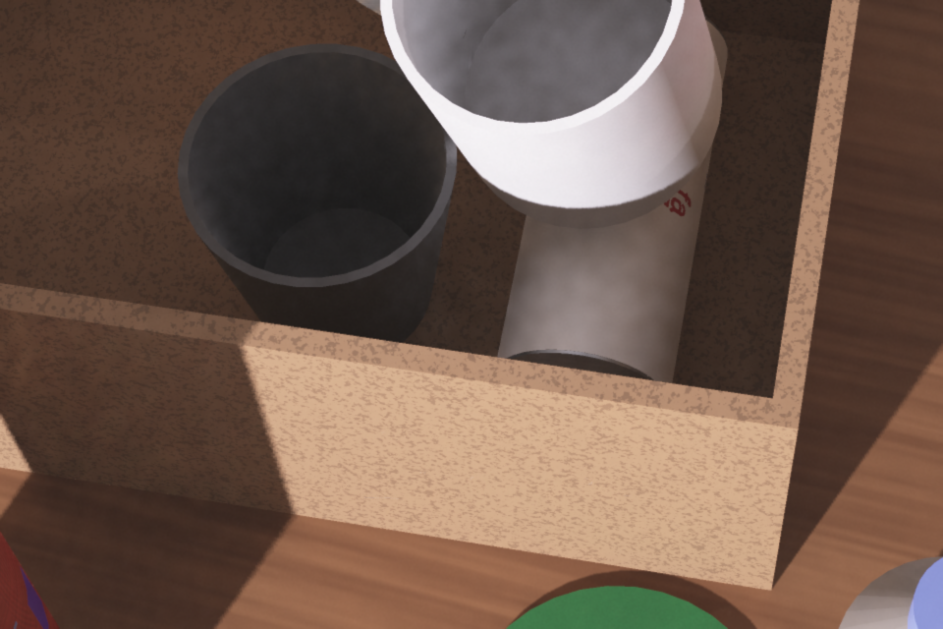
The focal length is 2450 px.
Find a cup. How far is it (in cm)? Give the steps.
Pixel: (322, 190)
Opposite edges: (179, 165), (449, 205)
Span in the image = √((449 − 179)² + (205 − 165)²) = 273 px
Actual span ≈ 8.1 cm
Depth = focal length × actual span ÷ span in the image = 2450 × 8.1 ÷ 273 = 72.7 cm
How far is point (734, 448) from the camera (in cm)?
64.6
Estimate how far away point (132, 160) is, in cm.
80.9
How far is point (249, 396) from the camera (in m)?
0.677
